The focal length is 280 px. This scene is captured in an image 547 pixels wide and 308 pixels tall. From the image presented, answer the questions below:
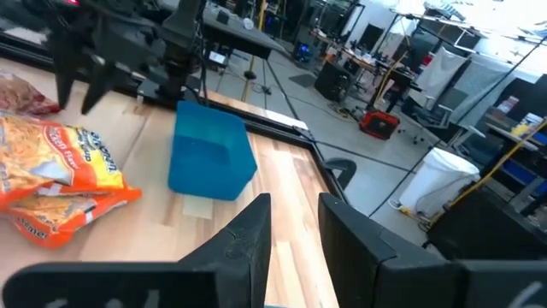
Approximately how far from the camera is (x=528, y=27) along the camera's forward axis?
11.673 feet

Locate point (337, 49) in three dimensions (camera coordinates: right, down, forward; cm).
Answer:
(106.5, -172.8, 446.1)

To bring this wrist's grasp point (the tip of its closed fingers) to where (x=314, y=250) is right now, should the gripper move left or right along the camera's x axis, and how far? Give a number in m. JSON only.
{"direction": "right", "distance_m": 0.057}

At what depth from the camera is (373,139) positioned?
12.549 feet

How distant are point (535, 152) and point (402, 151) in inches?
74.90

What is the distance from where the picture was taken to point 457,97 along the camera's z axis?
3.88m

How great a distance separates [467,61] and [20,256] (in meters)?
4.75

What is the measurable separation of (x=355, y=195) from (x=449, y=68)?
2.77m

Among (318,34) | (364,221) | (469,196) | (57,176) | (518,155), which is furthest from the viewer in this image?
(318,34)

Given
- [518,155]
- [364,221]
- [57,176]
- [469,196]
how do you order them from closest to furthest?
[364,221] → [57,176] → [469,196] → [518,155]

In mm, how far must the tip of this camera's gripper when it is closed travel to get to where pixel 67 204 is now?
285

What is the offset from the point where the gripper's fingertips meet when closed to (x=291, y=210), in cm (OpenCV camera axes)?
(2.4, 7.7, 37.7)

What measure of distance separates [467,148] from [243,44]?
3556 mm

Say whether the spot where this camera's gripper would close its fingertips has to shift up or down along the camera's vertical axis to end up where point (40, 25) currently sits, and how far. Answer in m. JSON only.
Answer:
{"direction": "up", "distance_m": 0.153}

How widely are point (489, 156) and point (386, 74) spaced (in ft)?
5.26

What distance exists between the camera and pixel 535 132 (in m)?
1.97

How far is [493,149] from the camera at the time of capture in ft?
10.26

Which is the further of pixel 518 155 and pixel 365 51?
pixel 365 51

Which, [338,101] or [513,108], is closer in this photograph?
[513,108]

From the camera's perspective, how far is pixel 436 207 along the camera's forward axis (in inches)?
95.29

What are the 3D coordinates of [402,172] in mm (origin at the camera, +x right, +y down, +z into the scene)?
(1551, 197, 3264)

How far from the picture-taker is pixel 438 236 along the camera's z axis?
6.623 feet

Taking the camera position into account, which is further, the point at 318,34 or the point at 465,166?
the point at 318,34

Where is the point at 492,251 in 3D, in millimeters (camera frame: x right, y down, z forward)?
(1390, 604, 1715)

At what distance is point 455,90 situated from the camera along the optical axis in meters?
3.90

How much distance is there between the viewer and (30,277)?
1.33 inches

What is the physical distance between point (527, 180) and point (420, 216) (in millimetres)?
1798
